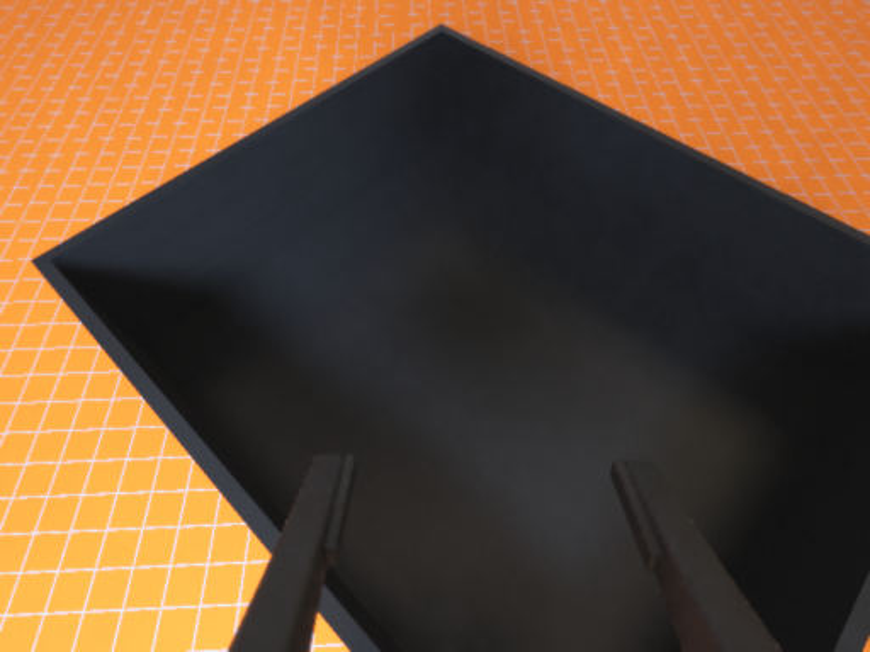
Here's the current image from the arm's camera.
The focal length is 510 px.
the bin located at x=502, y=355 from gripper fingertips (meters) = 0.158
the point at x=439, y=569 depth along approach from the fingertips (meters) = 0.054
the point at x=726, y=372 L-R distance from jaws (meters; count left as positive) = -0.137
